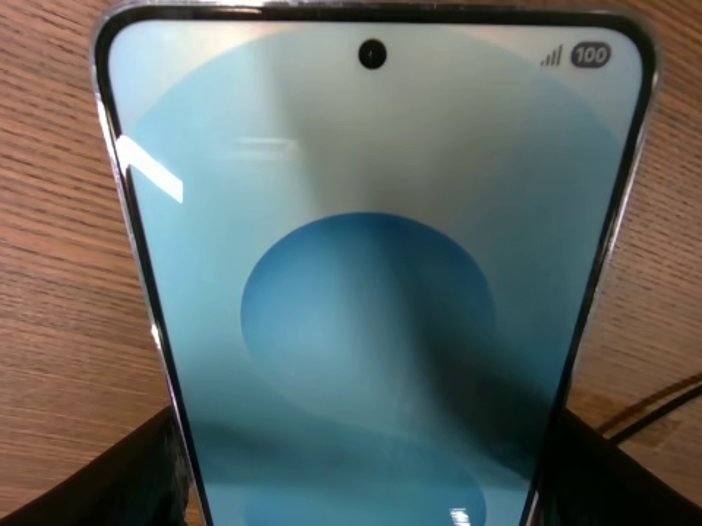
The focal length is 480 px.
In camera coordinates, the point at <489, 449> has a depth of 0.085m.
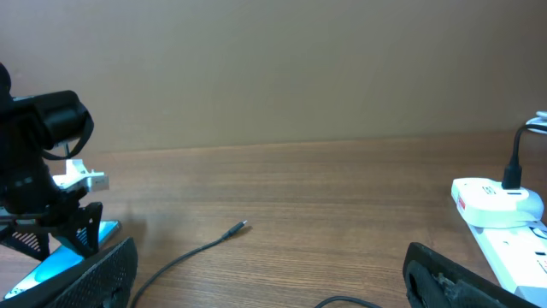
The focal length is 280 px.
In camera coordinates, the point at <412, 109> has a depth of 0.554m.
